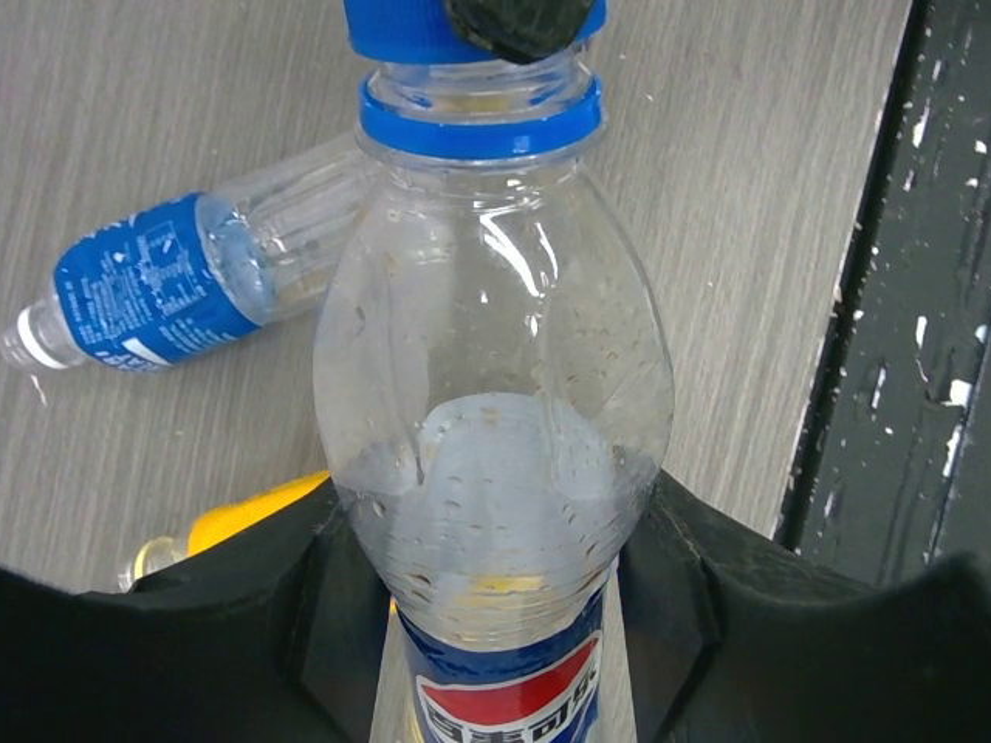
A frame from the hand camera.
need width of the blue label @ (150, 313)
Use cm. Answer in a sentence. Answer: Width-wise, the blue label @ (150, 313) comes in at 6.4cm.
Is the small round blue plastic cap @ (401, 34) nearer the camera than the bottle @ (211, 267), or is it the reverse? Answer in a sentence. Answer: Depth-wise, of the small round blue plastic cap @ (401, 34) and the bottle @ (211, 267), the nearer is the small round blue plastic cap.
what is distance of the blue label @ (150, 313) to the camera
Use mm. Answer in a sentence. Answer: The range from the camera to the blue label @ (150, 313) is 273mm.
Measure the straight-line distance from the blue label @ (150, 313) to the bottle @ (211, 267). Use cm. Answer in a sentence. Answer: The 3D distance between the blue label @ (150, 313) and the bottle @ (211, 267) comes to 3.2cm.
